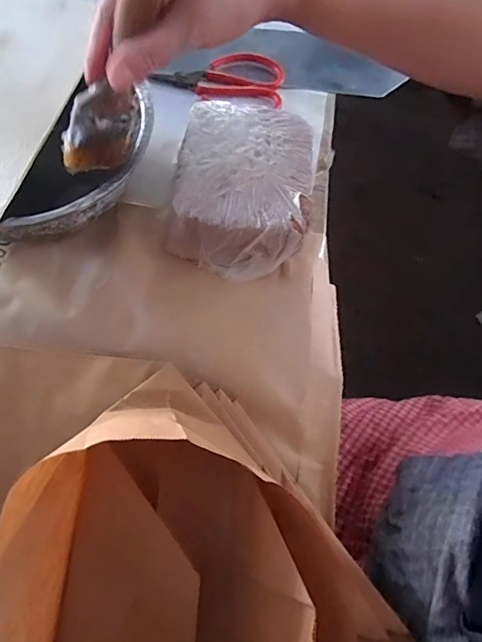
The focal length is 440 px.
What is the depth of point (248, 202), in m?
0.363
